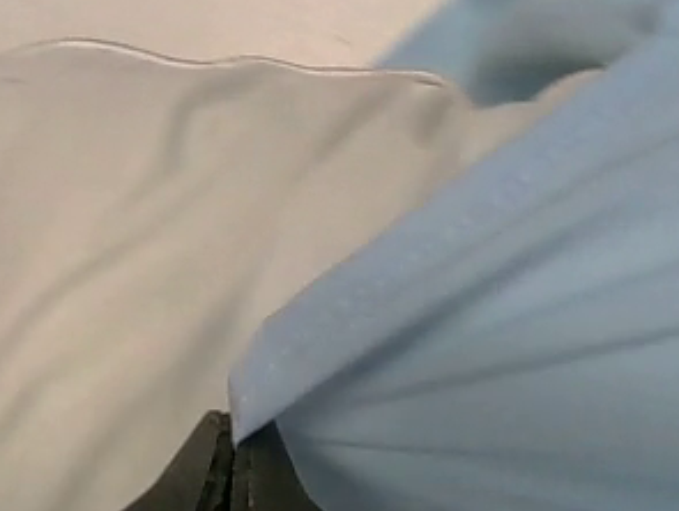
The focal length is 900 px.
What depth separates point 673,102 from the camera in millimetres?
189

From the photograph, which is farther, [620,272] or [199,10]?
[199,10]

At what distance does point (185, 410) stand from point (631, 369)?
0.269 feet

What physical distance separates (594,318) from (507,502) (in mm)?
38

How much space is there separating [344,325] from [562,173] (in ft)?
0.174

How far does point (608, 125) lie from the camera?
184 millimetres

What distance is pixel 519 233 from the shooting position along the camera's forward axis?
0.557ft

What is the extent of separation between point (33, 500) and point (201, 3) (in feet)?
0.969

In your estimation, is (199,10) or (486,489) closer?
(486,489)

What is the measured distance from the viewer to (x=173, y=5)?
41.0 cm

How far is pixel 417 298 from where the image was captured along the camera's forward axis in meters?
0.163

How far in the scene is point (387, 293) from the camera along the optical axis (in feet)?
0.534

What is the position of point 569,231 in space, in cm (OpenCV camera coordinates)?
(4.3, -0.4, 17.2)

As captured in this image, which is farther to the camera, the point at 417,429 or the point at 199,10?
the point at 199,10

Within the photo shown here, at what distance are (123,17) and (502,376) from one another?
12.08 inches

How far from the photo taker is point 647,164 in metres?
0.180

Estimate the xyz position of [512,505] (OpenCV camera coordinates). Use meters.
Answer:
(0.032, 0.046, 0.166)

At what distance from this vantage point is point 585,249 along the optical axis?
0.172m

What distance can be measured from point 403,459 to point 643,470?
4.3 centimetres

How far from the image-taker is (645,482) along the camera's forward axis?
0.163m

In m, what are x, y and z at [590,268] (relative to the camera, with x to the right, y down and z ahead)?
(0.046, 0.003, 0.171)
